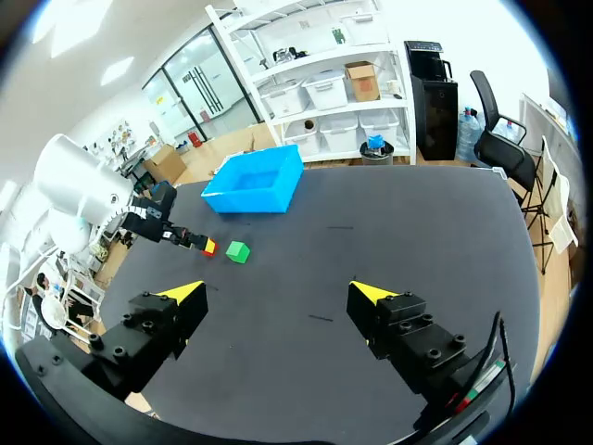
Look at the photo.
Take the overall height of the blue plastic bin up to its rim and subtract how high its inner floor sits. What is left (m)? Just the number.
0.069

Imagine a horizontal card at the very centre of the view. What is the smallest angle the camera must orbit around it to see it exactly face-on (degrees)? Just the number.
44

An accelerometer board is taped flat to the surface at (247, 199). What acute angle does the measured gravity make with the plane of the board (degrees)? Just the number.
0

